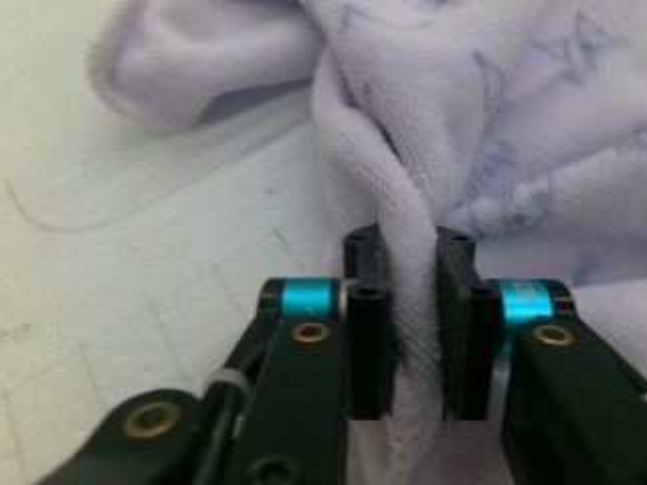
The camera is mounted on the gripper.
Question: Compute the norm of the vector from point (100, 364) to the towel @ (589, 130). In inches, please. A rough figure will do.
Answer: 6 inches

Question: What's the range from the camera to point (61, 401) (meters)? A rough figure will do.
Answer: 0.11 meters

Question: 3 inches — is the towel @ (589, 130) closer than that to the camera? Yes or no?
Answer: No

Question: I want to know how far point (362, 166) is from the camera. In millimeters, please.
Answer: 98 millimeters

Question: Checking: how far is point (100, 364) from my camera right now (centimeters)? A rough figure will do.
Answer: 12 centimeters

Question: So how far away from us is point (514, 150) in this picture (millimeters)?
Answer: 117 millimeters

